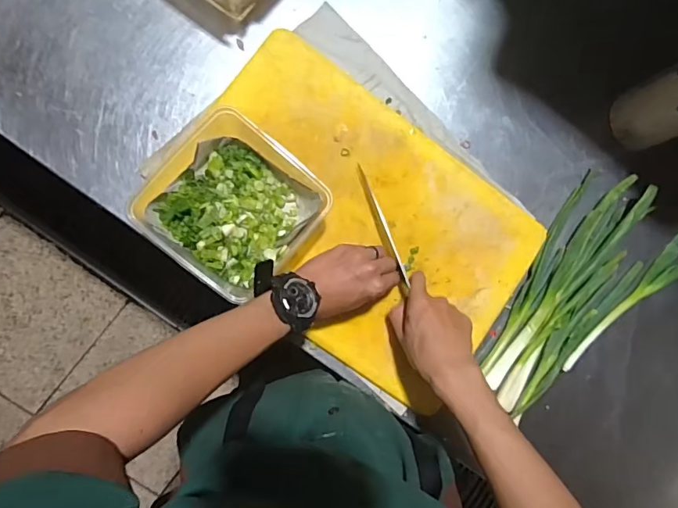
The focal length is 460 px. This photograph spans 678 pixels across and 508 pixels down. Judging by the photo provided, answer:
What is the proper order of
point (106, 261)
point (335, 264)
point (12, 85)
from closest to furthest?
point (335, 264) → point (12, 85) → point (106, 261)

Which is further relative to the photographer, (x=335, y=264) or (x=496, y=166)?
(x=496, y=166)

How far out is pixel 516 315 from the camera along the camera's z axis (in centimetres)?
59.9

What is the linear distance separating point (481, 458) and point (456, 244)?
267 mm

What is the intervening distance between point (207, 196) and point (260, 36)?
0.220 meters

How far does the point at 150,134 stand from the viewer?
570 millimetres

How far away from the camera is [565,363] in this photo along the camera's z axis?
599mm

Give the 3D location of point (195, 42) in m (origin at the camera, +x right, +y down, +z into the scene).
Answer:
(-0.174, -0.259, 0.584)

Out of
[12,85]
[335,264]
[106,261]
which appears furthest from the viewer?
[106,261]

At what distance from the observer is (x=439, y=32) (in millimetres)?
615

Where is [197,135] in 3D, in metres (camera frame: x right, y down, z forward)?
(-0.153, -0.130, 0.522)

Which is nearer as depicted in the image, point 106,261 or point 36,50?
point 36,50

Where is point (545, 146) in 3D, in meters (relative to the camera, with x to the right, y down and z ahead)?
(0.288, -0.150, 0.623)

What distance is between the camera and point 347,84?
0.588 m

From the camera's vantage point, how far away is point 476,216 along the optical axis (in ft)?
1.948

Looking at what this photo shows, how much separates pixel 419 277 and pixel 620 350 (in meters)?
0.319

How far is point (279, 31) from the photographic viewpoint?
1.920 feet

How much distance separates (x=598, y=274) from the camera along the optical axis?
597 millimetres

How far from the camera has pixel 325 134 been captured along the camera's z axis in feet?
1.910

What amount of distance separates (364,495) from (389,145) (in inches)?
16.01

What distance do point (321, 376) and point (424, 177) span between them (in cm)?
28.1

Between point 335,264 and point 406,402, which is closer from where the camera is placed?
point 335,264

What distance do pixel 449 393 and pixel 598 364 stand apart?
11.58 inches
